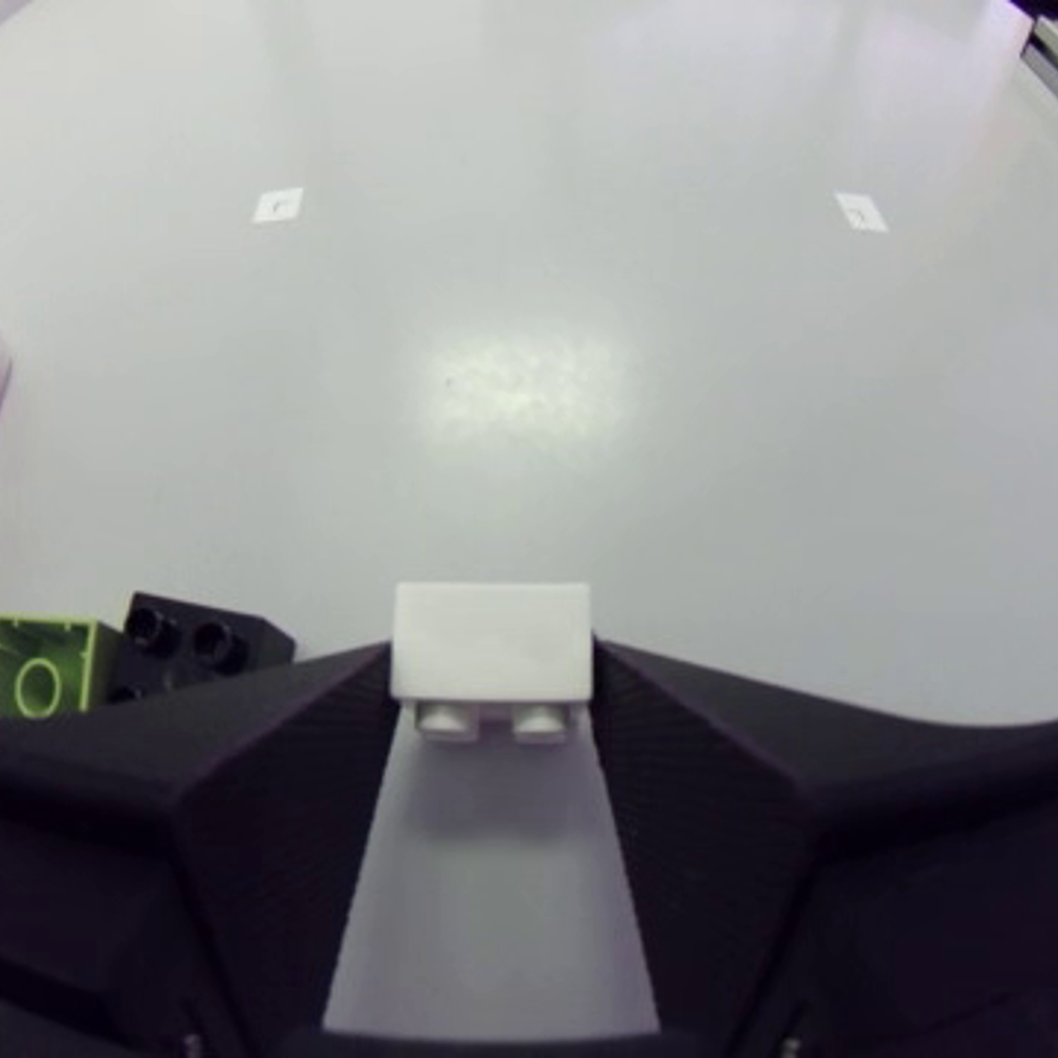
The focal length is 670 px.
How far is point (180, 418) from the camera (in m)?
0.163
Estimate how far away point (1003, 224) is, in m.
0.189
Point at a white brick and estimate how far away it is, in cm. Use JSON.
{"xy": [495, 630], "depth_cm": 9.9}
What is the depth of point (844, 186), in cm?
19.5
